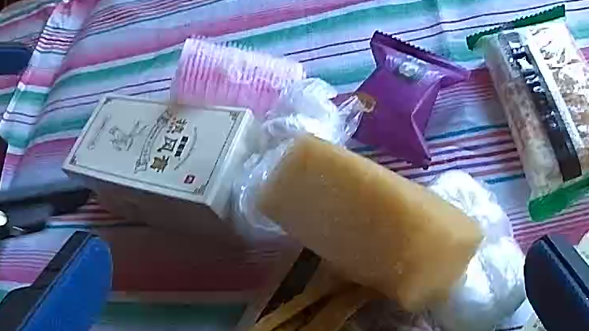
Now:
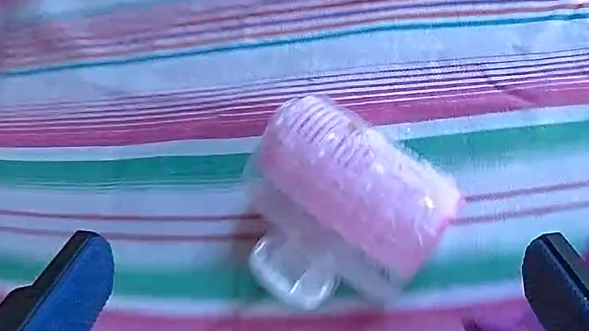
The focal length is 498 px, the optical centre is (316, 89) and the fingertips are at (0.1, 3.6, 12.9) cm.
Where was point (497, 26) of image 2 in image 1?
out of view
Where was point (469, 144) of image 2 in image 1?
[344, 19]
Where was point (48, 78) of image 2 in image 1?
[113, 32]
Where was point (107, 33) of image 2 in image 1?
[153, 5]
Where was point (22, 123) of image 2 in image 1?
[98, 53]
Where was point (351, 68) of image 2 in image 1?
out of view
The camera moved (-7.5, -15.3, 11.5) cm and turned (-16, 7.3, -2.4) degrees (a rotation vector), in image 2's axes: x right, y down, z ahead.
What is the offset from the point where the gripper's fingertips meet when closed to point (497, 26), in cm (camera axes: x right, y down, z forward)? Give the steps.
Same point in image 1: out of view, so can't triangulate
Depth ≈ 19.8 cm
Right of the camera ≈ 7.6 cm
Down from the camera ≈ -2.7 cm
From the fingertips = (right, down, depth) − fingertips = (7.6, -2.7, 19.8) − (0.1, 3.6, 12.9) = (7.5, -6.3, 6.9) cm
If I closed now, would that point be between the fingertips? no
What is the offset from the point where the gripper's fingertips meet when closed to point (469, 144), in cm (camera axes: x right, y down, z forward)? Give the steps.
Same point in image 1: (344, 19)
Lens distortion: small
With the camera's turn undone = (344, 19) rotated by (16, -7.3, 2.4) degrees = (286, -133)
Parallax in y = -133 − 144 = -277 px
Pixels from centre = -133 − 89 = -222 px
Depth = (focal length × move down − pixels from centre × move ahead) / parallax = (498 × (-15.3) − (-222) × 11.5) / (-277) = (-7619.4 − (-2553)) / (-277) = -5066.4 / (-277) = 18.3 cm
Right of the camera ≈ 5.8 cm
Down from the camera ≈ 2.1 cm
From the fingertips = (right, down, depth) − fingertips = (5.8, 2.1, 18.3) − (0.1, 3.6, 12.9) = (5.7, -1.5, 5.4) cm
If I closed now, would that point be between the fingertips? no
